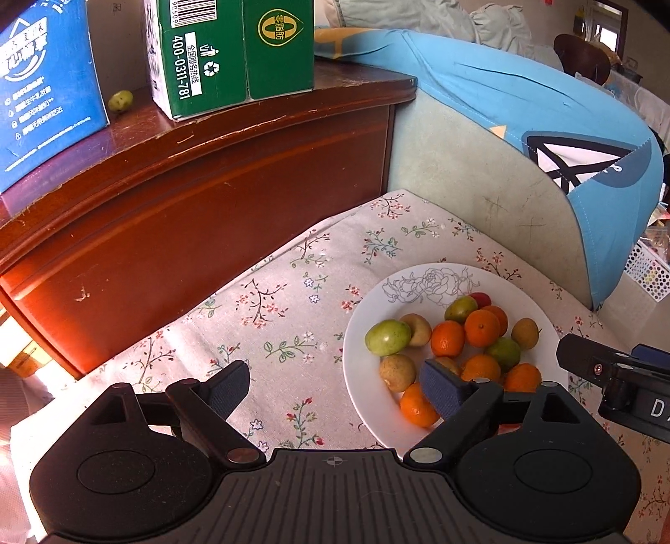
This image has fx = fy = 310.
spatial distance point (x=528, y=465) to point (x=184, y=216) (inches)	10.5
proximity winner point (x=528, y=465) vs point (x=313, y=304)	point (x=528, y=465)
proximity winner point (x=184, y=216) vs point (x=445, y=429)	point (x=445, y=429)
